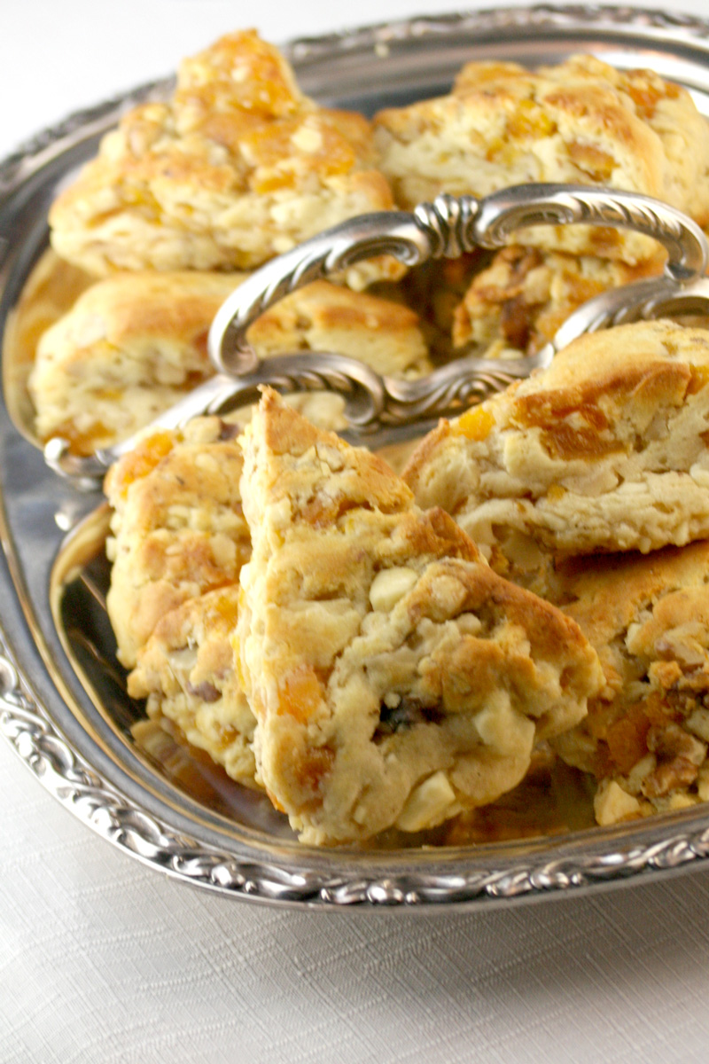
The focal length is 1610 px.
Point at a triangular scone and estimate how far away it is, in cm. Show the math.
Location: (384, 645)
Opposite edges: (256, 413), (473, 805)
Size in pixels = √((473 - 256)² + (805 - 413)²) = 448 px
Real size ≈ 9.0 cm
Distance from the camera = focal length · real size / size in pixels = 1610 · 9.0 / 448 = 32.3 cm
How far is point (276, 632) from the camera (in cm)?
32.2
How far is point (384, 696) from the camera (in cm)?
32.2
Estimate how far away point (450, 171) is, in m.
0.462
